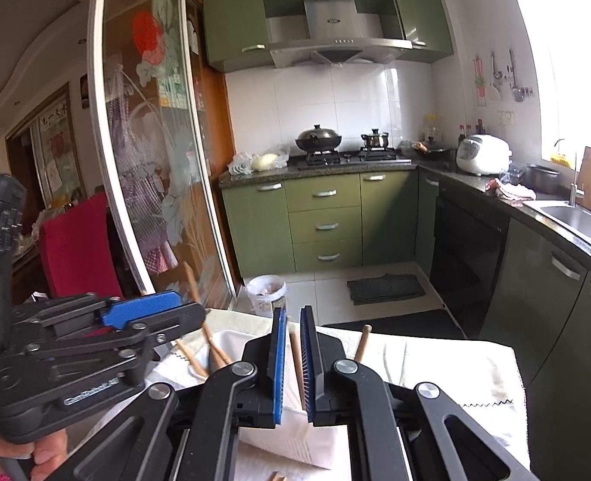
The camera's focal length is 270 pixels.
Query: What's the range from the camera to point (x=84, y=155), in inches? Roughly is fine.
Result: about 79in
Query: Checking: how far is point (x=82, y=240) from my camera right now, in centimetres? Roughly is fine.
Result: about 78cm
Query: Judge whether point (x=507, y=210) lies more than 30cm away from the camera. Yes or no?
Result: yes
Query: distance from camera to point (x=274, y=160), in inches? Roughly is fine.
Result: about 70in
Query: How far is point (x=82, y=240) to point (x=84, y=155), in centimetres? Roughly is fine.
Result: about 206cm
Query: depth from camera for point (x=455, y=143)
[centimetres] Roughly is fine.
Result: about 161cm
